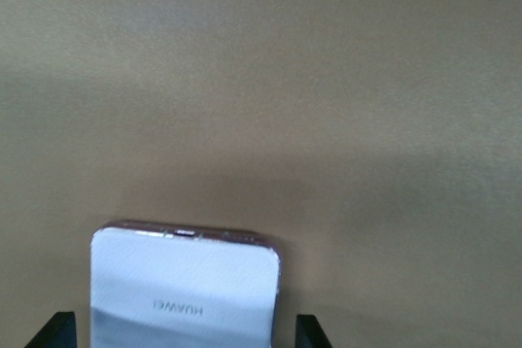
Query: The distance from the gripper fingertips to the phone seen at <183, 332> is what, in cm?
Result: roughly 1.6 cm
